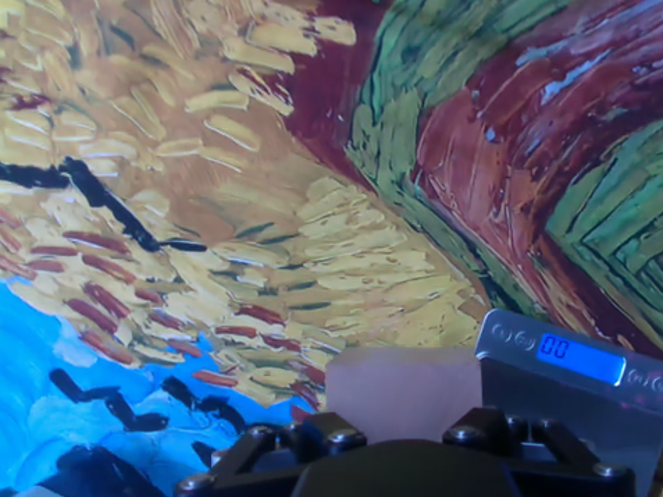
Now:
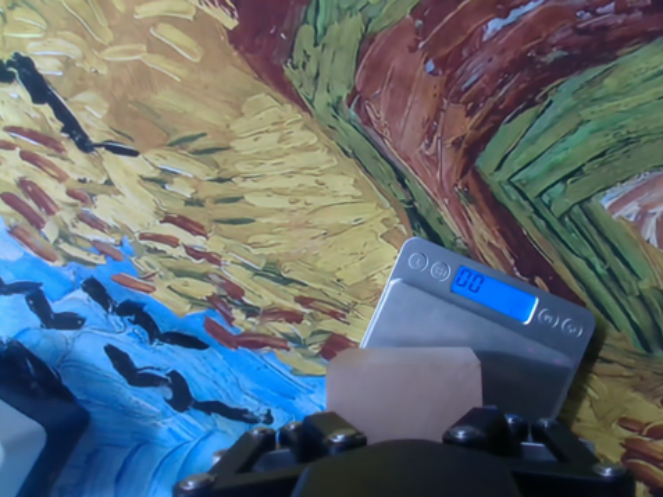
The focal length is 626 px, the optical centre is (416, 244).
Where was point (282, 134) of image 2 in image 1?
[349, 215]
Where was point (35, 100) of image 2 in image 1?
[92, 204]
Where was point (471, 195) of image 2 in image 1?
[545, 259]
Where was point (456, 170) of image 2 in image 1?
[527, 236]
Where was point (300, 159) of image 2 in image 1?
[370, 238]
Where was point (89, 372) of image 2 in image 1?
[179, 471]
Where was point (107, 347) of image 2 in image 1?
[195, 444]
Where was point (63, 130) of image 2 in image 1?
[125, 231]
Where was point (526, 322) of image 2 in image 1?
[616, 384]
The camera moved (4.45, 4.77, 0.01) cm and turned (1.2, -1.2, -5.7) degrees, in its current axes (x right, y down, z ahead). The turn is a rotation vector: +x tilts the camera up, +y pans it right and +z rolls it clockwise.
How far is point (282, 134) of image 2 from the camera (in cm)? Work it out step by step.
Match in image 1: (349, 215)
Lens distortion: small
With the camera's turn undone = (349, 215) rotated by (-1.2, 1.2, 5.7) degrees = (365, 222)
Disparity in y = 222 - 134 = 88 px
Pixels from centre = 222 - 244 = -22 px
Depth = (focal length · move down - pixels from centre · move ahead) / disparity = (626 · 4.77 - (-22) · 0.01) / 88 = (2986.02 - (-0.22)) / 88 = 2986.24 / 88 = 33.9 cm
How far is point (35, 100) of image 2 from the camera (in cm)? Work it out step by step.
Match in image 1: (92, 204)
Lens distortion: small
With the camera's turn undone = (92, 204) rotated by (-1.2, 1.2, 5.7) degrees = (114, 187)
Disparity in y = 187 - 100 = 87 px
Pixels from centre = 187 - 244 = -57 px
Depth = (focal length · move down - pixels from centre · move ahead) / disparity = (626 · 4.77 - (-57) · 0.01) / 87 = (2986.02 - (-0.57)) / 87 = 2986.59 / 87 = 34.3 cm
